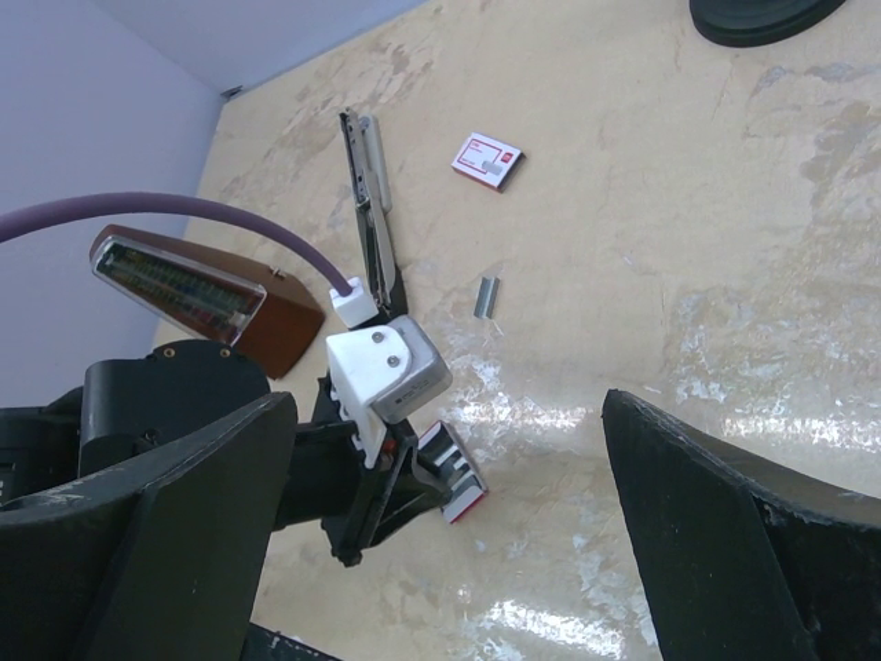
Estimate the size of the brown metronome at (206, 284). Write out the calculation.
Actual size ≈ 20.9 cm
Opposite edges: (105, 228), (310, 343)
Size in the image = sqrt((310 - 105)^2 + (343 - 228)^2) = 235 px
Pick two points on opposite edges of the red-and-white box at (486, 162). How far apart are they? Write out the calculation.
Actual size ≈ 4.2 cm
Opposite edges: (477, 181), (498, 140)
Size in the image = sqrt((498 - 477)^2 + (181 - 140)^2) = 46 px
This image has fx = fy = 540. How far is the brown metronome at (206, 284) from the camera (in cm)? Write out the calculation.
Depth = focal length * actual size / size in the image = 540 * 20.9 / 235 = 48.0 cm
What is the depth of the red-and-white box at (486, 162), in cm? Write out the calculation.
Depth = focal length * actual size / size in the image = 540 * 4.2 / 46 = 49.3 cm
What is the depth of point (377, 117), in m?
0.629
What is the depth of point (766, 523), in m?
0.071
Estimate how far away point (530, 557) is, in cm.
37.4
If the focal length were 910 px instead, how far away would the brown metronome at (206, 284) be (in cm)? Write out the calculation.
Depth = focal length * actual size / size in the image = 910 * 20.9 / 235 = 80.9 cm
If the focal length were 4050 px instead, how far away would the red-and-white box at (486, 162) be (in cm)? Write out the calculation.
Depth = focal length * actual size / size in the image = 4050 * 4.2 / 46 = 369.8 cm
